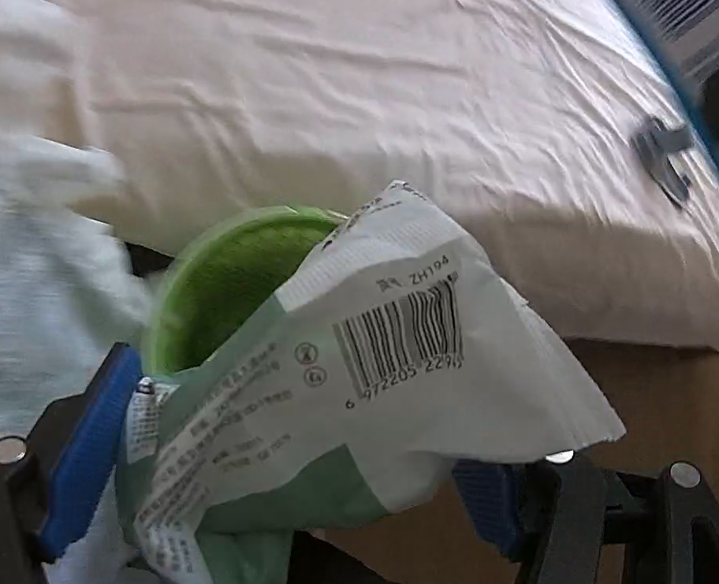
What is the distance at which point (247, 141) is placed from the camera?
467 mm

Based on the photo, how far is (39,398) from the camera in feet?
0.749

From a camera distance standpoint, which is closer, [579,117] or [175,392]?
[175,392]

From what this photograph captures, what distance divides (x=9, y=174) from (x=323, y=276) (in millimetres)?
180

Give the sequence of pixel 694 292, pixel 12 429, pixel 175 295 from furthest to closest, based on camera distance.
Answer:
1. pixel 694 292
2. pixel 175 295
3. pixel 12 429

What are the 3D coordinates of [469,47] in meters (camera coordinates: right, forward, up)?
(0.164, 0.605, 0.331)

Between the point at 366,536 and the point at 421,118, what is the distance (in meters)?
0.790

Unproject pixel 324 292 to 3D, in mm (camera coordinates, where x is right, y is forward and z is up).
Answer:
(-6, 78, 0)

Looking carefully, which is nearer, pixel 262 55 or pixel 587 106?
pixel 262 55

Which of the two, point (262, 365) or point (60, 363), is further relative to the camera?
point (60, 363)

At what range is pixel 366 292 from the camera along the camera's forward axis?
79mm

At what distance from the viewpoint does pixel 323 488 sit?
3.23 inches

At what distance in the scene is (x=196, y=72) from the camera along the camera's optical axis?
467 mm

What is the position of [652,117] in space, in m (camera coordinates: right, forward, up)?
(0.508, 0.675, 0.270)

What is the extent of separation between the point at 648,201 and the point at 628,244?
0.307 ft

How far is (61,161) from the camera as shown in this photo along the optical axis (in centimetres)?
20.6

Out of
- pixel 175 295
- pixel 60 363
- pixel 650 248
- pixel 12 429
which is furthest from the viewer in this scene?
pixel 650 248

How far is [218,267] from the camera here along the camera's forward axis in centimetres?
46.8

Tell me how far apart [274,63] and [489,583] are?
1.126 metres

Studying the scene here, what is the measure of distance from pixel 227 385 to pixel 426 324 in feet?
0.117

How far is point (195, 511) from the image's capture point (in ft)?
0.271

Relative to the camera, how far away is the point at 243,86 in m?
0.480

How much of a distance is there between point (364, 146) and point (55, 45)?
0.371 metres
